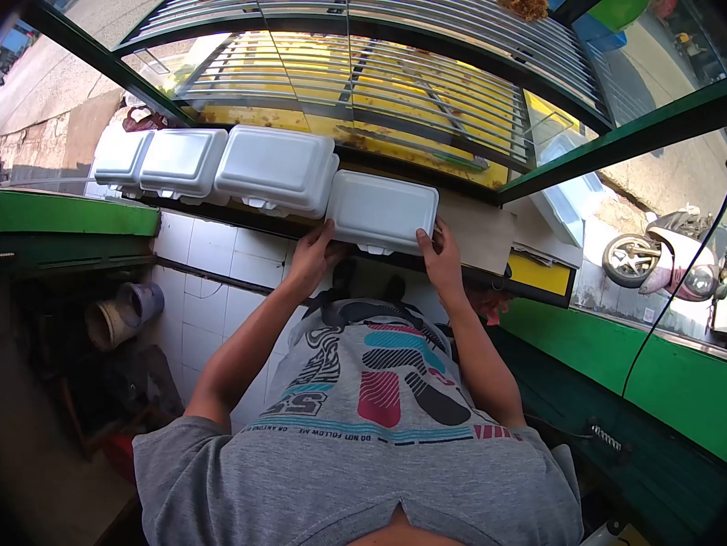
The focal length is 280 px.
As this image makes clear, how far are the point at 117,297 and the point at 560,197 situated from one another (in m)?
1.92

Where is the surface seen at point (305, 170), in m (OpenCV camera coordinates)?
(-0.085, -0.149, 0.384)

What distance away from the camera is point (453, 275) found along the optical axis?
1.405 ft

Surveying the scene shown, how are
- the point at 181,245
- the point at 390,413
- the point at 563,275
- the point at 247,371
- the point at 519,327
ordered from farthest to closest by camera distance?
1. the point at 181,245
2. the point at 519,327
3. the point at 563,275
4. the point at 247,371
5. the point at 390,413

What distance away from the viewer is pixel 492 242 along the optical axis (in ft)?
1.69

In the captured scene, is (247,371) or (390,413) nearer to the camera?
(390,413)

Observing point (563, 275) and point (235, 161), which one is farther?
point (563, 275)

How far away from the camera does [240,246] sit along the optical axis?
1333 mm

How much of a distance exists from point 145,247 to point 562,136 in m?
1.89

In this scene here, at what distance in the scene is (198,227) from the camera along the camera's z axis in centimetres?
131.3

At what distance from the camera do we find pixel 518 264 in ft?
1.70

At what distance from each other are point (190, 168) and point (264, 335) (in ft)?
0.98

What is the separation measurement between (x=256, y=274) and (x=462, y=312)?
117.4 centimetres

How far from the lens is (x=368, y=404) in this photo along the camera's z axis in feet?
0.73

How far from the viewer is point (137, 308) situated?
3.943ft

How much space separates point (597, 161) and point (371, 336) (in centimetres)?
36.9

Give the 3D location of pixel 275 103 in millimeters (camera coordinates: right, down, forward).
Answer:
(-145, -278, 384)

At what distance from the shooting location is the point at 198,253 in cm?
133.1

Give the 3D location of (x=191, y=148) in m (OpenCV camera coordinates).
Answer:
(-0.291, -0.209, 0.372)

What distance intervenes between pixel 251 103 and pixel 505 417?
25.13 inches

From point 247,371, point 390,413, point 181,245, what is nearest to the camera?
point 390,413

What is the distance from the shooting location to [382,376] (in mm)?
274

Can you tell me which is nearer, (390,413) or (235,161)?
(390,413)
